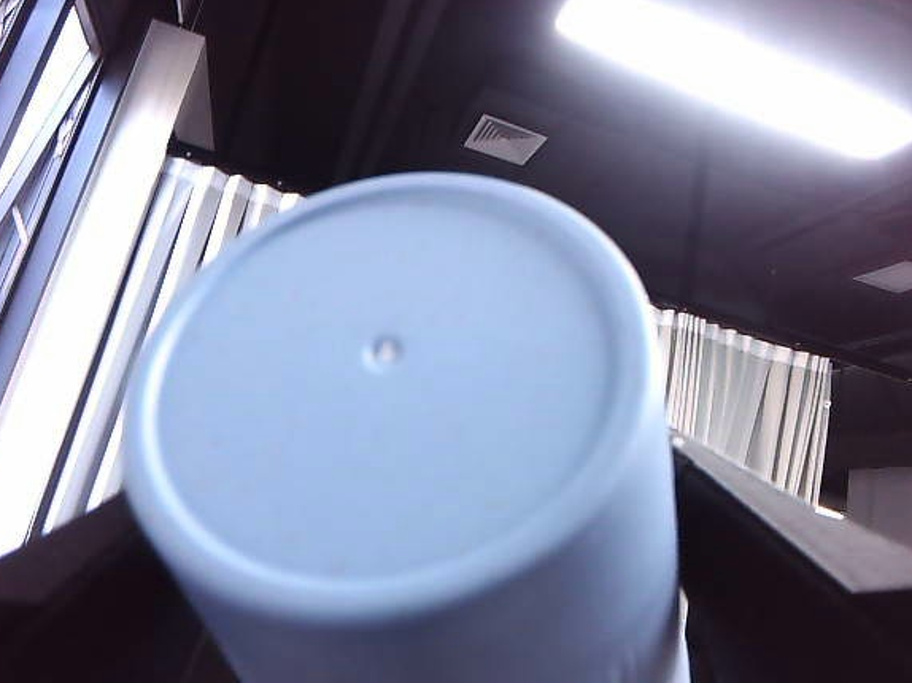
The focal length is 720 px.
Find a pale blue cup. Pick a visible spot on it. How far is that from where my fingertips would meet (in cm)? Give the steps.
Where the fingertips would meet: pixel (445, 448), depth ≈ 13.3 cm
Pale blue cup: pixel (388, 399), depth ≈ 8.0 cm
Ahead = object depth − fingertip depth = 8.0 − 13.3 = -5.3 cm
Right of the fingertips ≈ -0.6 cm
Down from the fingertips ≈ -1.6 cm
Straight-line distance = √(ahead² + right² + down²) = √((-5.3)² + (-0.6)² + (-1.6)²) = 5.6 cm
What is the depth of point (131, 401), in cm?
8.5
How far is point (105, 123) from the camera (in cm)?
256.1
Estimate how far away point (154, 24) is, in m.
2.646
